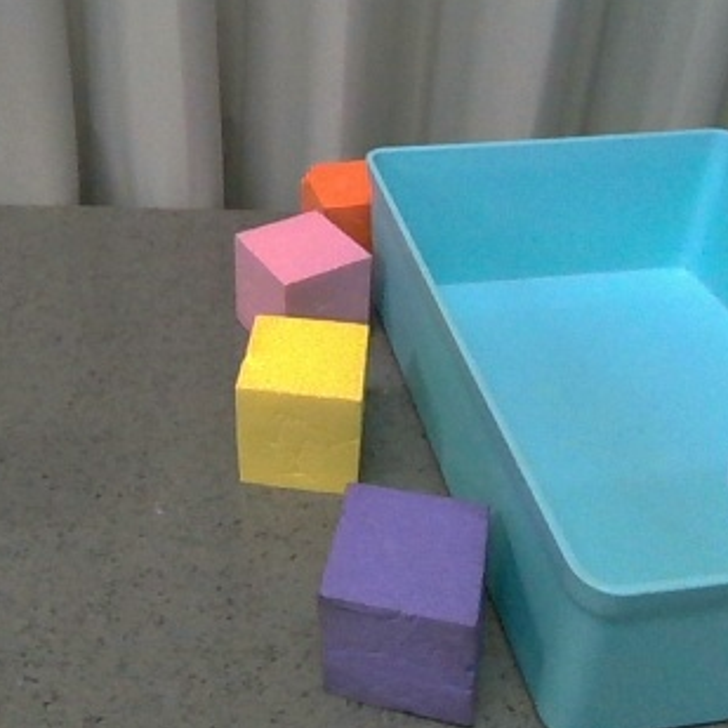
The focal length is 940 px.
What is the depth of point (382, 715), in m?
0.36
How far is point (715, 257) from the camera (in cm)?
60.7
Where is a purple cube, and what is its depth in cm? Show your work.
Location: (404, 599)
Edges: (392, 707), (409, 494)
Span in pixels = √((409 - 392)² + (707 - 494)²) = 214 px
Actual span ≈ 8.0 cm
Distance = focal length · actual span / span in pixels = 940 · 8.0 / 214 = 35.1 cm
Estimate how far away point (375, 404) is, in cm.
52.0
